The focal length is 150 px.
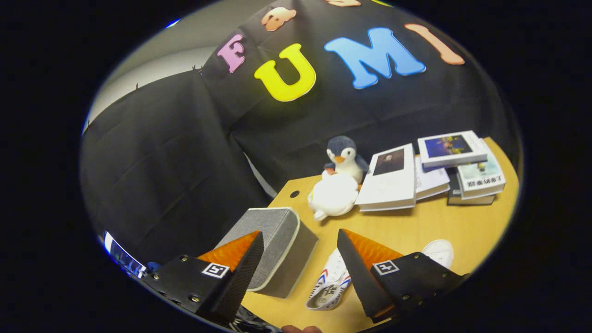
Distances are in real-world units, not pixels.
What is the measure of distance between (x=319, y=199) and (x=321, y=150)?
0.36 meters

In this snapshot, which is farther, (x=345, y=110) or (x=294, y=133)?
(x=294, y=133)

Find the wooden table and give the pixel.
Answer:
(430,226)

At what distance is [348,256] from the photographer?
103 millimetres

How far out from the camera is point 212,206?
89.3 centimetres

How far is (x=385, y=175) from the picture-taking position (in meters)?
0.40

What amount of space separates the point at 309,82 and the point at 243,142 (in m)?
0.69

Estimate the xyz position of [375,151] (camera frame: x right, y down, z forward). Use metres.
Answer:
(0.324, -0.104, 0.590)

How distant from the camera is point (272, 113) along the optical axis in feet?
2.49

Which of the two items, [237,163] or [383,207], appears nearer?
[383,207]

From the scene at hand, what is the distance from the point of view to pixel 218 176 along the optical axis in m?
0.97

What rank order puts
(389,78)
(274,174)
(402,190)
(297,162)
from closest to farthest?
1. (402,190)
2. (389,78)
3. (297,162)
4. (274,174)

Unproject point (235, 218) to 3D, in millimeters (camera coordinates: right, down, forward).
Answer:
(-454, 376, 960)

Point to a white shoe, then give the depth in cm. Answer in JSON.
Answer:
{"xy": [334, 284], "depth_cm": 21.6}

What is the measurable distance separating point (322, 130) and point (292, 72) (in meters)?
0.35

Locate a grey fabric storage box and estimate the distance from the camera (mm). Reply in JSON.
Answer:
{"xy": [276, 247], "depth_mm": 278}

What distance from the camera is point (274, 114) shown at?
756mm

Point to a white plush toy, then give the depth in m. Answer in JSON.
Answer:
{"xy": [332, 196], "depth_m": 0.431}

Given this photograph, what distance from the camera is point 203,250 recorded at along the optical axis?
73.3cm

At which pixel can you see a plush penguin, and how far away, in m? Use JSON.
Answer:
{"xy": [344, 159], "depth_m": 0.458}

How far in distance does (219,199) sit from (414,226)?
1.07 meters

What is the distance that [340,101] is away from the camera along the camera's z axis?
54.1 cm
